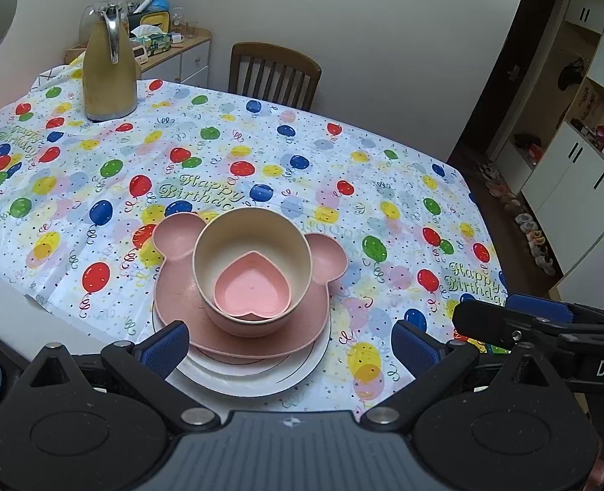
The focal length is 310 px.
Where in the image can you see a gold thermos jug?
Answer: (106, 68)
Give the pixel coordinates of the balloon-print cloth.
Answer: (379, 203)
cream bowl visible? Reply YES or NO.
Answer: YES
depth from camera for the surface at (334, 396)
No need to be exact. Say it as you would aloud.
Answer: Three hundred thirty-one millimetres
